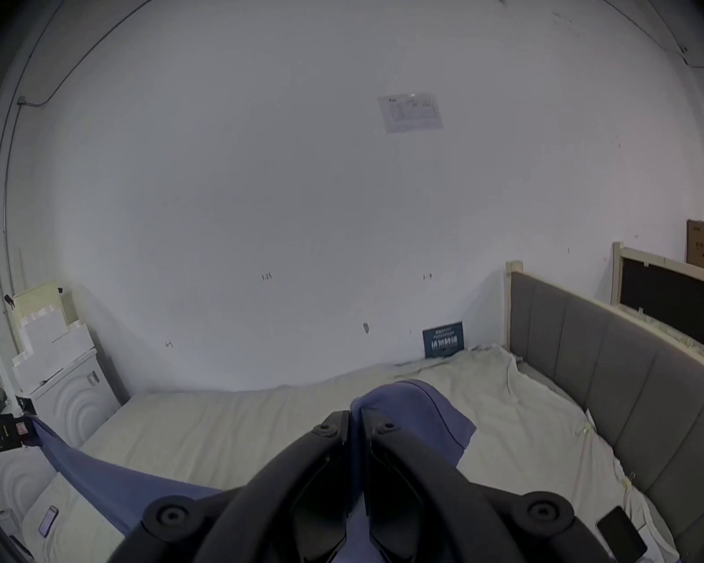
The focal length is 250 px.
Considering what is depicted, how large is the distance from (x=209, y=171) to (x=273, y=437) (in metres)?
1.013

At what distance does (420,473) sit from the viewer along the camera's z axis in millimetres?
55

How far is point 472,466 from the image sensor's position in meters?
0.435

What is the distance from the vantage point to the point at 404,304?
0.970 m

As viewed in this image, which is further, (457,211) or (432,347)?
(432,347)

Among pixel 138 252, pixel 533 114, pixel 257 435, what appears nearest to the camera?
pixel 257 435

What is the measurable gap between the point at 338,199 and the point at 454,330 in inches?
27.38

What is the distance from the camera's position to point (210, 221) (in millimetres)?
911

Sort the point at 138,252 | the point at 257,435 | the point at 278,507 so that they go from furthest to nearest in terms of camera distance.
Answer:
1. the point at 138,252
2. the point at 257,435
3. the point at 278,507

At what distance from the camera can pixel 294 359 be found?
102.1 cm

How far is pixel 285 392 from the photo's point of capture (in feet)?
3.116

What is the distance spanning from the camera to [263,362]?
40.44 inches

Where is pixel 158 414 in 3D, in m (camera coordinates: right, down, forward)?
(-0.914, 0.595, 0.847)

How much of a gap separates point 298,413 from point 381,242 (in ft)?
2.243

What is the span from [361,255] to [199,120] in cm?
91.6

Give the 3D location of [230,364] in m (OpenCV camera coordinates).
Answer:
(-0.561, 0.370, 1.033)

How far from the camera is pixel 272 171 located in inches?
34.37

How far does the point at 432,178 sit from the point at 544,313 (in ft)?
2.006

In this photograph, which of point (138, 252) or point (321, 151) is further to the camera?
point (138, 252)

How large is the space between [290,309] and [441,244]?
0.636m

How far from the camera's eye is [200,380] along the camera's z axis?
3.478 feet

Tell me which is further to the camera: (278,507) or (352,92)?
(352,92)

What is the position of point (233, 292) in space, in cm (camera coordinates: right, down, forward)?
(-48.7, 3.9, 97.0)
